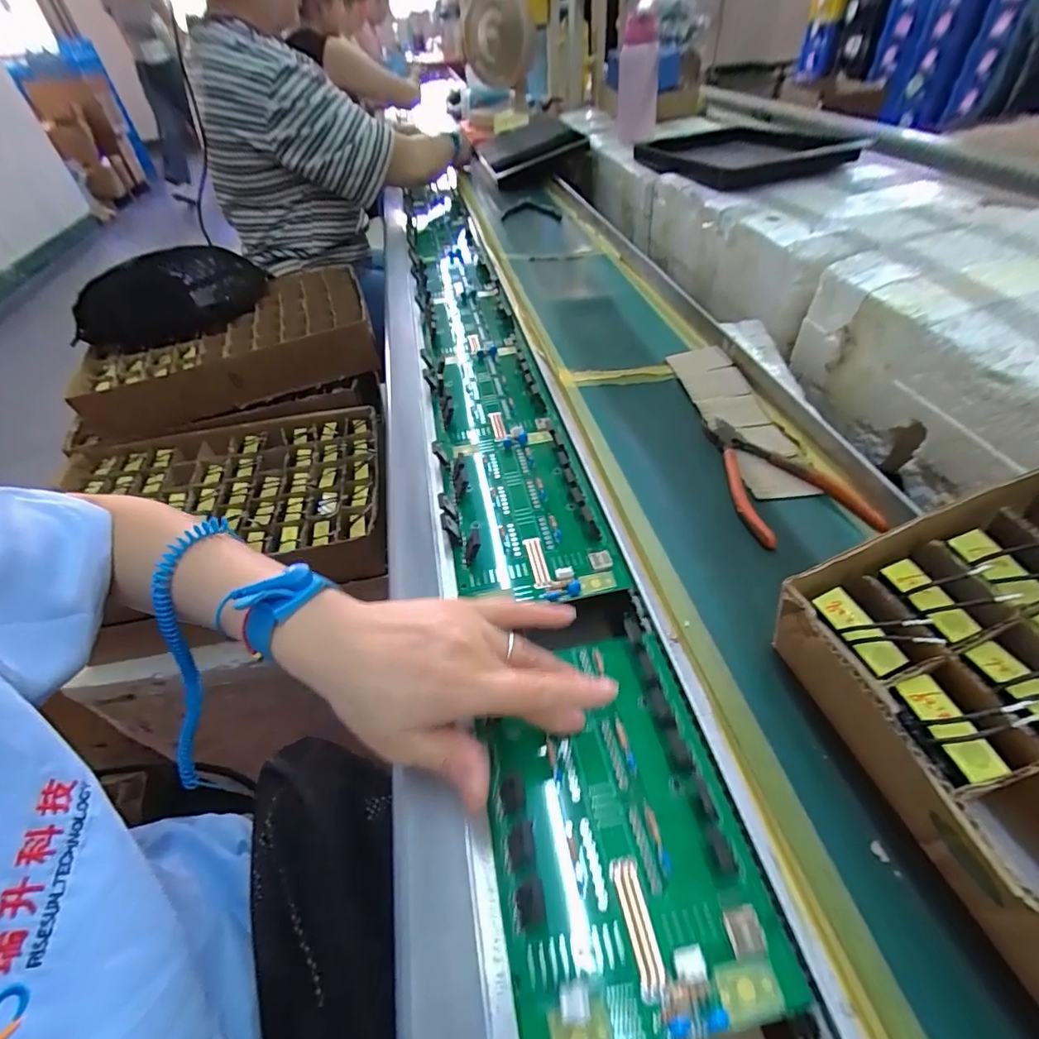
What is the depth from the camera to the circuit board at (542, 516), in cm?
40.7
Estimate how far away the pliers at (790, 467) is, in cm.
41.0
